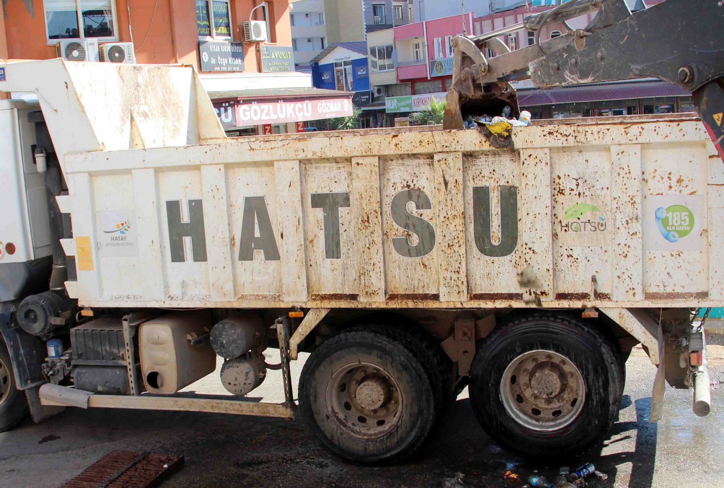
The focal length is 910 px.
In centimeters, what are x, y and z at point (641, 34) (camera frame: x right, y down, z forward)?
(155, -116, 515)

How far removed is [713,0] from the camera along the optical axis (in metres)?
4.69

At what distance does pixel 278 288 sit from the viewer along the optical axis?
21.6 feet

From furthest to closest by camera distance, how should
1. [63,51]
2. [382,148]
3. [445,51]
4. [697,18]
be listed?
1. [445,51]
2. [63,51]
3. [382,148]
4. [697,18]

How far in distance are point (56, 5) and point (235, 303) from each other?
14624 millimetres

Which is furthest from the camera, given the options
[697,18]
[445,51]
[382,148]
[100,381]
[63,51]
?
[445,51]

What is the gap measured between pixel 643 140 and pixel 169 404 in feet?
13.0

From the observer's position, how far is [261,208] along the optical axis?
6520mm

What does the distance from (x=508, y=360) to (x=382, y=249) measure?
44.6 inches

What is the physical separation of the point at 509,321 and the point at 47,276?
4.07 m

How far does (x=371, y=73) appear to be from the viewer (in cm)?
6023

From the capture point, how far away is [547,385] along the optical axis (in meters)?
6.11

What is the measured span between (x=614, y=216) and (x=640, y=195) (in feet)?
0.67

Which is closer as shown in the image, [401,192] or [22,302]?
[401,192]

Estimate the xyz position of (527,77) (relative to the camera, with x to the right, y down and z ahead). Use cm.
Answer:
(109, -110, 609)

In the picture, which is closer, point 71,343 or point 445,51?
point 71,343

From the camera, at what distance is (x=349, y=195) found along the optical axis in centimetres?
629

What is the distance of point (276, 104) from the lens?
68.9ft

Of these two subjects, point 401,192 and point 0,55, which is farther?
point 0,55

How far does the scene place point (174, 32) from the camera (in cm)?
2034

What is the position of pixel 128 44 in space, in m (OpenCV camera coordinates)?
(-4.74, -4.03, 18.42)

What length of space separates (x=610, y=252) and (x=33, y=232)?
4.68m

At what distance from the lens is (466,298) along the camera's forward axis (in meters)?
6.10
